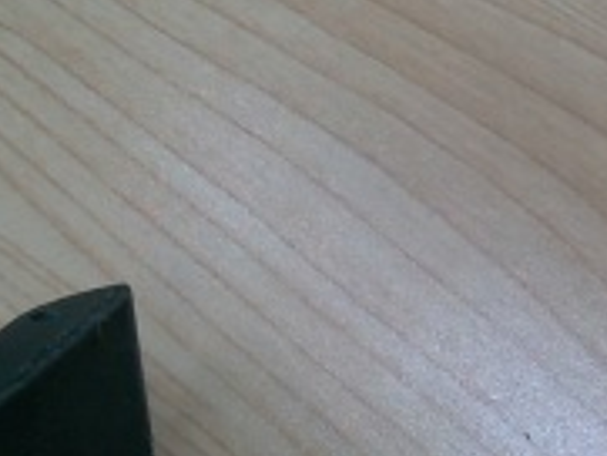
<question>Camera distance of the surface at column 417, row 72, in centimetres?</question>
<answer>Estimated at 12.4 centimetres.</answer>
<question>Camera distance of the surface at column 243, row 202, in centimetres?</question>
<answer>Estimated at 11.7 centimetres.</answer>
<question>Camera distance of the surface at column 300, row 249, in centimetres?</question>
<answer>Estimated at 11.1 centimetres.</answer>
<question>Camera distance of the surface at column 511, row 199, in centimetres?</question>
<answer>Estimated at 10.9 centimetres.</answer>
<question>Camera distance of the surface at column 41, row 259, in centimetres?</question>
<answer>Estimated at 11.7 centimetres.</answer>
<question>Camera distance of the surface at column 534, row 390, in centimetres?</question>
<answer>Estimated at 9.4 centimetres.</answer>
